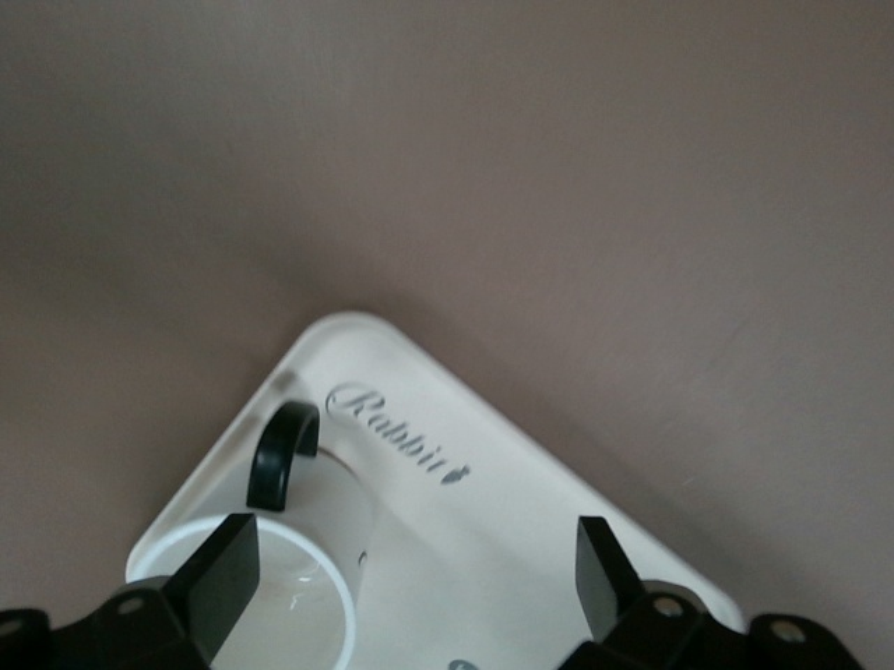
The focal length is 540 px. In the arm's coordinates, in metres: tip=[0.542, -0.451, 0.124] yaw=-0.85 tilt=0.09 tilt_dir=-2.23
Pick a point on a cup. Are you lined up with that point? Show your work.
Cup: at (301, 567)
Where the gripper would land: (427, 416)
Error right in the picture ≈ -0.065 m
Error up in the picture ≈ -0.069 m
Picture right, in the arm's axes = (cos(yaw), sin(yaw)) = (cos(-0.85), sin(-0.85)) = (0.660, -0.751)
Picture up, in the arm's axes = (-sin(yaw), cos(yaw)) = (0.751, 0.660)
Move = error right × picture right + error up × picture up = -0.065 × (0.660, -0.751) + (-0.069) × (0.751, 0.660) = (-0.095, 0.003) m
Target = tip + move = (0.542, -0.451) + (-0.095, 0.003) = (0.447, -0.448) m
Length of the move = √((-0.095)² + 0.003²) = 0.095 m
Lined up (within 0.02 m)? 0.095 ≥ 0.02, so no
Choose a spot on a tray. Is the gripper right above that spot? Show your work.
Tray: at (463, 552)
Where the gripper would land: (427, 416)
Error right in the picture ≈ 0.017 m
Error up in the picture ≈ -0.080 m
Picture right, in the arm's axes = (cos(yaw), sin(yaw)) = (cos(-0.85), sin(-0.85)) = (0.660, -0.751)
Picture up, in the arm's axes = (-sin(yaw), cos(yaw)) = (0.751, 0.660)
Move = error right × picture right + error up × picture up = 0.017 × (0.660, -0.751) + (-0.080) × (0.751, 0.660) = (-0.049, -0.066) m
Target = tip + move = (0.542, -0.451) + (-0.049, -0.066) = (0.493, -0.517) m
Length of the move = √((-0.049)² + (-0.066)²) = 0.082 m
Lined up (within 0.02 m)? 0.082 ≥ 0.02, so no
